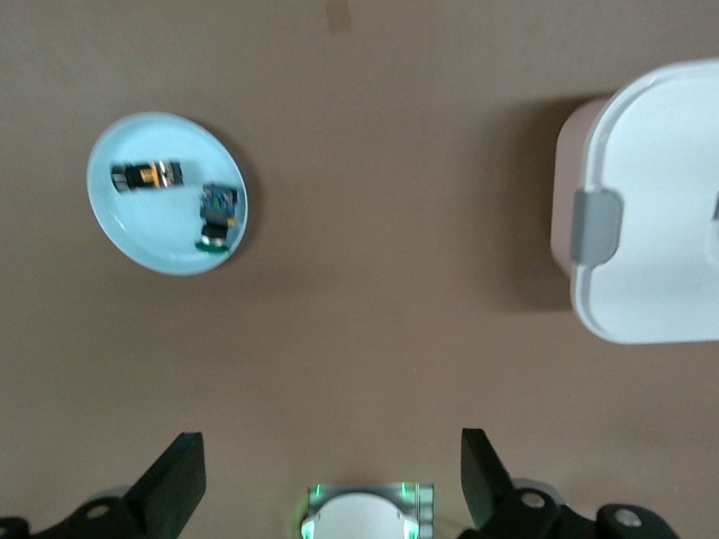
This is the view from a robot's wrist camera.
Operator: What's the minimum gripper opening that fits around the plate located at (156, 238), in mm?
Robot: The plate located at (156, 238): about 189 mm.
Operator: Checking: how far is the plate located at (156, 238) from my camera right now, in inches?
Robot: Estimated at 21.0 in.
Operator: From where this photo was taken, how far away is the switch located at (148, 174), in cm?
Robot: About 46.9 cm from the camera.
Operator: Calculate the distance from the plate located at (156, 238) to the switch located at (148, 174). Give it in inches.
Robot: Best guess: 3.7 in.
